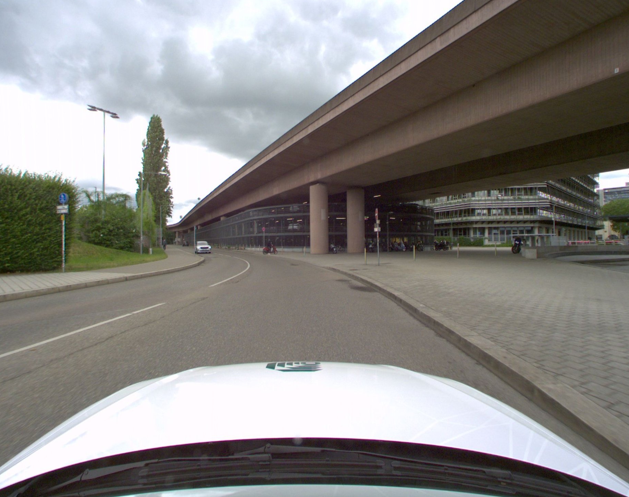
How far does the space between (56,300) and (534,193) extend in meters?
86.5

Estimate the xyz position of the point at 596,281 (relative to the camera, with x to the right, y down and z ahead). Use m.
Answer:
(7.92, 0.89, 10.15)

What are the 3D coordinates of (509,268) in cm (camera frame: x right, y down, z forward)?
(781, 75, 1417)

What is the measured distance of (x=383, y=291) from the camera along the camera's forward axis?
30.9 feet

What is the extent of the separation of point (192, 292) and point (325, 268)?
9.54 m

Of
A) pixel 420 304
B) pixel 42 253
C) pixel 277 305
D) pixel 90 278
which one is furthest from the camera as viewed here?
pixel 42 253

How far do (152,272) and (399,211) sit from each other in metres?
36.8

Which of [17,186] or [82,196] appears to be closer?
[17,186]

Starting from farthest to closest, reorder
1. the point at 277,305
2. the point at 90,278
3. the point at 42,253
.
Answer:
the point at 42,253 → the point at 90,278 → the point at 277,305

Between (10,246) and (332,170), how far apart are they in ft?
83.4

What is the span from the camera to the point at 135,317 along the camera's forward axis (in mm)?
6293

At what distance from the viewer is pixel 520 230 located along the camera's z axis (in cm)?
7749

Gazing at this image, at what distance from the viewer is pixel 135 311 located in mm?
6797

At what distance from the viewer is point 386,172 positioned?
31136 mm

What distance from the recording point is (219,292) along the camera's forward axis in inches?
371

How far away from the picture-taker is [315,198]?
35.7 metres

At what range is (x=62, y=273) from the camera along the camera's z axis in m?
13.1

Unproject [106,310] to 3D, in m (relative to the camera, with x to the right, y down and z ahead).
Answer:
(-4.54, 1.33, 6.91)

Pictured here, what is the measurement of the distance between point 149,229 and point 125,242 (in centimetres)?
310

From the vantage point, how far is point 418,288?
30.3 feet

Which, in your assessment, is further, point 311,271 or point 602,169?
point 602,169

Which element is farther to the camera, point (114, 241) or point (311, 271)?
point (114, 241)

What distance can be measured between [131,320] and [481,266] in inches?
557
